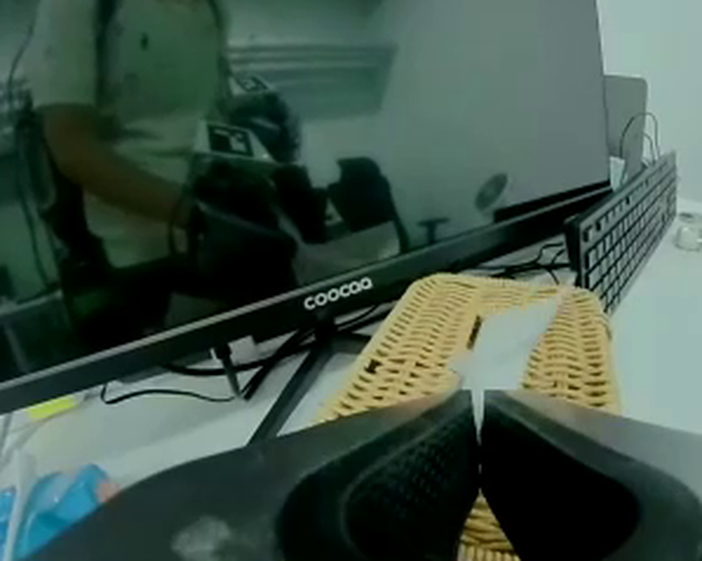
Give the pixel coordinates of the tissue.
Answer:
(477, 365)

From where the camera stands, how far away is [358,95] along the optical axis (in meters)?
0.193

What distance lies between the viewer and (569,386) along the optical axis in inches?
5.65

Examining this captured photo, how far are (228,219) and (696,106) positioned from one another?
0.808 m

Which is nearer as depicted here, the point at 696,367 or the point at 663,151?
the point at 696,367

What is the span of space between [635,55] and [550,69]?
57.7 centimetres

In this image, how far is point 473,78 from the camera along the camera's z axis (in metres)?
0.212

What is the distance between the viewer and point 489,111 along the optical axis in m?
0.225

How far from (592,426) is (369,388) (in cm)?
11.3

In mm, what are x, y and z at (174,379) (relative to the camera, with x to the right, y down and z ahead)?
(-163, 91, 333)

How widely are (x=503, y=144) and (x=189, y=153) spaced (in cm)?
21.0

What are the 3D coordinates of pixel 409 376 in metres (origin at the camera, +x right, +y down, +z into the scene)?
(0.027, 0.048, 0.174)

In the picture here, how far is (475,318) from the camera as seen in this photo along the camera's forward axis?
203 mm

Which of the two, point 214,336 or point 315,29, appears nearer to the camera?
point 315,29

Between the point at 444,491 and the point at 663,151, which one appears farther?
the point at 663,151

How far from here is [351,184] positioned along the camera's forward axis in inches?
8.20

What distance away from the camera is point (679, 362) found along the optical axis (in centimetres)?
22.3

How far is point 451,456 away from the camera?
3.80 inches

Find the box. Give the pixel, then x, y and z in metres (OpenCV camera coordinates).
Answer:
(416,325), at (0.037, 0.026, 0.206)
